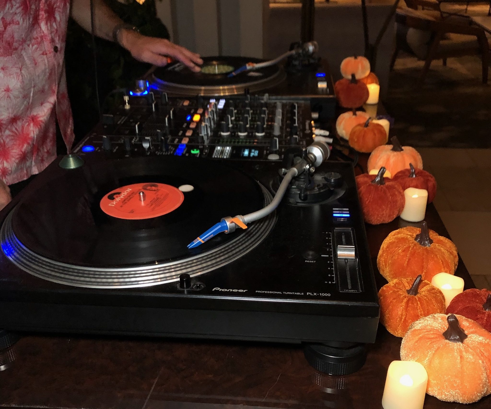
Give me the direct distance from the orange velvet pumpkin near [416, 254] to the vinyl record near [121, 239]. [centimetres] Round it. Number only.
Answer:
40
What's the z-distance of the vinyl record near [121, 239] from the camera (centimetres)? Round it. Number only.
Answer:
94
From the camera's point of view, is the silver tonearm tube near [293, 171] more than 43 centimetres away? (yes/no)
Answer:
Yes
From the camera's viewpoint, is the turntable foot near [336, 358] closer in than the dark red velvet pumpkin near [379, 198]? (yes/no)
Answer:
Yes
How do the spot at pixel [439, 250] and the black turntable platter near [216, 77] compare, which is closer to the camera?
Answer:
spot at pixel [439, 250]
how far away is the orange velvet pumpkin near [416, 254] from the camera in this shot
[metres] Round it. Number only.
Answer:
1.05
